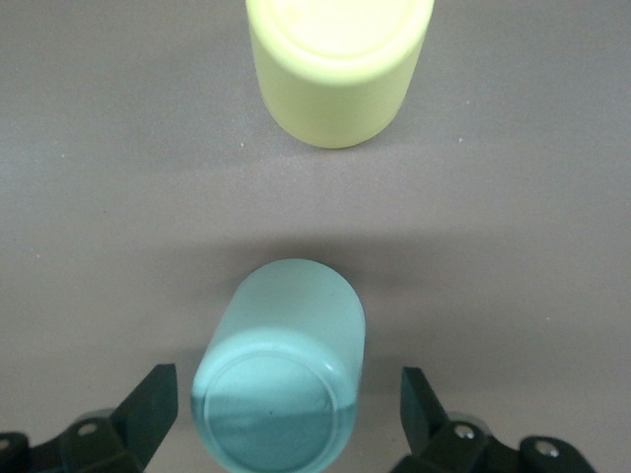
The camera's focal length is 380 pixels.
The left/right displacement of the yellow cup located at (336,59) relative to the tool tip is 16 mm right.
